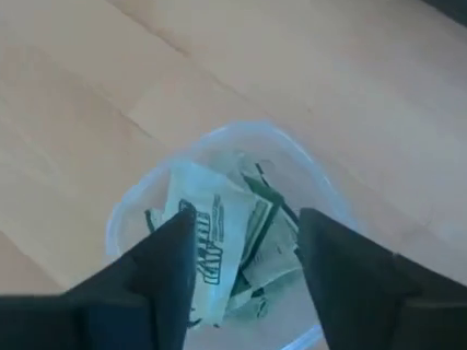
Prompt: Need to align with the packet located at 208,246: what's my horizontal and vertical correction, in centimetres? A rough figure will do.
Response: left 1 centimetre and down 1 centimetre

